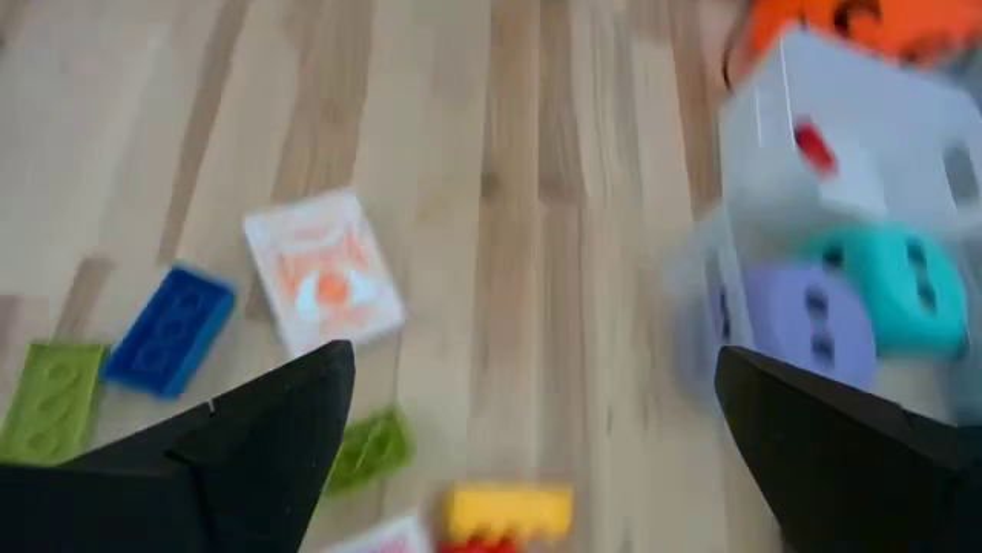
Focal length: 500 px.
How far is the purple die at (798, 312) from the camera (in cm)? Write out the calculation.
True size ≈ 8.3 cm
Edge pixels: (746, 294), (873, 339)
Size in pixels = √((873 - 746)² + (339 - 294)²) = 135 px
Depth = focal length · true size / size in pixels = 500 · 8.3 / 135 = 30.7 cm
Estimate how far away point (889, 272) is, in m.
0.32
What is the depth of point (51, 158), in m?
0.29
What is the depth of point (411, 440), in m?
0.29
